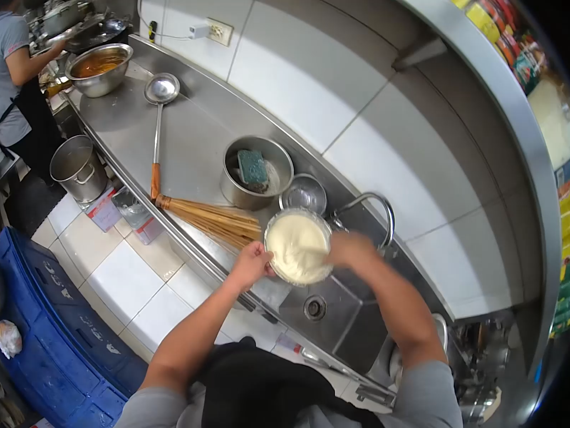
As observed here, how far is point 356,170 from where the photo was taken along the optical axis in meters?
0.599

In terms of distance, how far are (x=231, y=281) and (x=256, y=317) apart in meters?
1.061

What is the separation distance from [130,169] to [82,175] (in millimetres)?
384

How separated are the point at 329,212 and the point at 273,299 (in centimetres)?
32.6

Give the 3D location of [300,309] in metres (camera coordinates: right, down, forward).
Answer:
(0.074, 0.399, 0.857)

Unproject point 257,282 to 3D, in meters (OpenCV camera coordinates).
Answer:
(-0.072, 0.188, 0.578)

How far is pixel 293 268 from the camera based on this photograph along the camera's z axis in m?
0.554

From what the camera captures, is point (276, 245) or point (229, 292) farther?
point (276, 245)

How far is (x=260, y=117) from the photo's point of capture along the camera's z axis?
75.9 cm

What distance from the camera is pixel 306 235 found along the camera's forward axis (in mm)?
630

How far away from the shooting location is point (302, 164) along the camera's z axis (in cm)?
67.0

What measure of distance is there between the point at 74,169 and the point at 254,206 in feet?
2.668

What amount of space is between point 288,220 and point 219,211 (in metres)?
0.189

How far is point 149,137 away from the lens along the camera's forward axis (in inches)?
25.32

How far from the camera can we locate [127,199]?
2.899ft

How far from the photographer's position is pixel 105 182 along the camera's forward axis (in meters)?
0.834

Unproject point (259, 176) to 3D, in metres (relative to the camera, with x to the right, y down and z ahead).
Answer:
(-0.072, -0.110, 0.631)

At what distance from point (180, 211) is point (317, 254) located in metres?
0.403

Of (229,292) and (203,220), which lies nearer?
(229,292)

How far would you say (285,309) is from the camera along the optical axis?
0.829 m
